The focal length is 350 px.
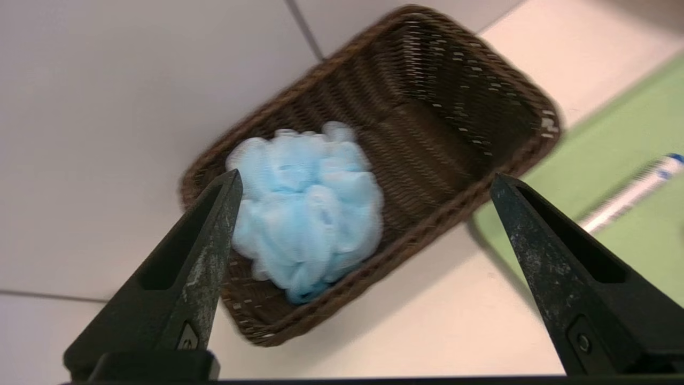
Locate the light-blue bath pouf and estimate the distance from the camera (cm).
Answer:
(308, 214), 26.3 cm

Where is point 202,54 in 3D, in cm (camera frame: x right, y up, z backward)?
(-11.0, 11.2, -27.2)

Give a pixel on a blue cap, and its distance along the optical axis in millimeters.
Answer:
(677, 157), 281 millimeters

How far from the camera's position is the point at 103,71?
0.805 ft

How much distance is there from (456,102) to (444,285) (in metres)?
0.18

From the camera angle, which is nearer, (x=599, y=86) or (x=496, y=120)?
(x=496, y=120)

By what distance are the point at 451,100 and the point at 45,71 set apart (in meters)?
0.33

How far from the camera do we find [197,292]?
3.14 inches

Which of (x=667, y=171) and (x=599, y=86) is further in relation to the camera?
(x=599, y=86)

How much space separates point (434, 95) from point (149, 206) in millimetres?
326

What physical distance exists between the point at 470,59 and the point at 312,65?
14.4 cm

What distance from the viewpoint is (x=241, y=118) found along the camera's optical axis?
0.34m

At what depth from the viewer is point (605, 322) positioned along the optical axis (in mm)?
70

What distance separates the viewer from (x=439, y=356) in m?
0.30

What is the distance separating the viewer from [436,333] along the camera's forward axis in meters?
0.31

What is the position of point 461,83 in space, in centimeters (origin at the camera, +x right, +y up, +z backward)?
(11.1, 10.3, -31.8)

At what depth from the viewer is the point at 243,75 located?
0.996 ft

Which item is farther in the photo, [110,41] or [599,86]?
[599,86]

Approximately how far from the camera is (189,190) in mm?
326
